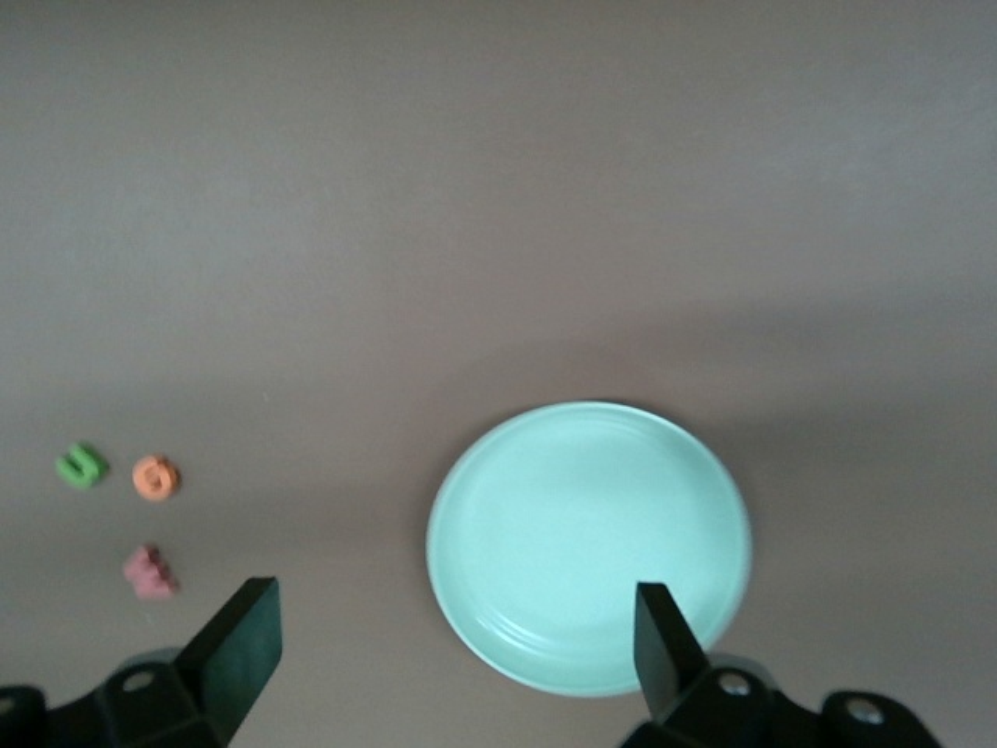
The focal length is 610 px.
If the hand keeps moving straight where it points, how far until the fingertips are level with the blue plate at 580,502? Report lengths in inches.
Around 8.6 in.

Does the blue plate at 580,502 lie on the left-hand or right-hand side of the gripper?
Right.

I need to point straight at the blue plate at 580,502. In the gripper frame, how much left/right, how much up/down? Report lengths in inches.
2.5 in right, 1.8 in down.

